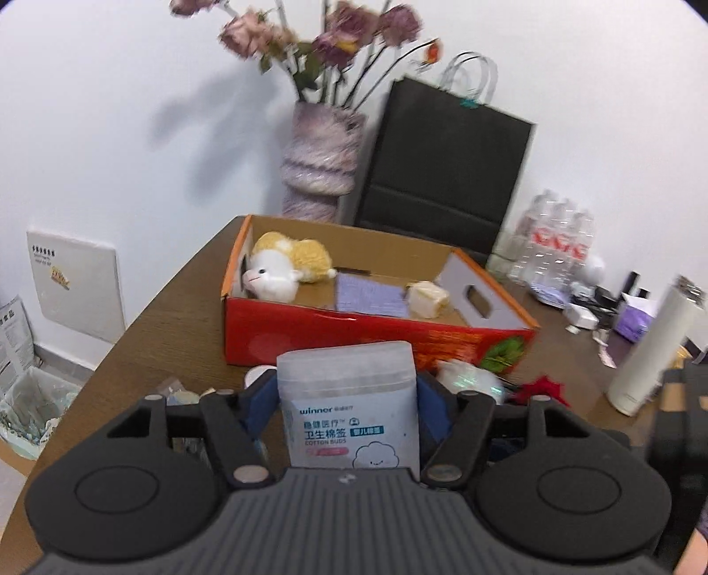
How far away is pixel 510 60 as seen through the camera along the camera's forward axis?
485mm

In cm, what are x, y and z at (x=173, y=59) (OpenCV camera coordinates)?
(-37.1, -49.7, 48.6)

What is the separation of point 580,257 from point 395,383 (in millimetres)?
742

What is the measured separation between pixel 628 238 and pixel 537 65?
0.52 metres

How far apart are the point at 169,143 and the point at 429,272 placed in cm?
59.4

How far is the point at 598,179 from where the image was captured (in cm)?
59.1

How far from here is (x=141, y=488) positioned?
0.05 meters

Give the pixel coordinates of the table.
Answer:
[168,319]

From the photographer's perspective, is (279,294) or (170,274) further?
(170,274)

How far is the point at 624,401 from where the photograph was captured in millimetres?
328

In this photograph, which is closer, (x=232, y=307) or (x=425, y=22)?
(x=232, y=307)

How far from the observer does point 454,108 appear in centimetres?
47.0

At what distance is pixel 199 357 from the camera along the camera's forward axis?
0.915 ft

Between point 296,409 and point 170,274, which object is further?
point 170,274

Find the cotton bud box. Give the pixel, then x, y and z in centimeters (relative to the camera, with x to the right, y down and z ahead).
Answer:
(350,407), at (0.0, 4.4, 12.5)

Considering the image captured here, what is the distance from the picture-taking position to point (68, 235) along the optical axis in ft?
2.19

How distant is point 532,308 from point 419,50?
543 millimetres

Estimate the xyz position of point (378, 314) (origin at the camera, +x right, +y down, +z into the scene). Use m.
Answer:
(0.035, 0.022, 0.404)

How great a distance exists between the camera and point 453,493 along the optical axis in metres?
0.05
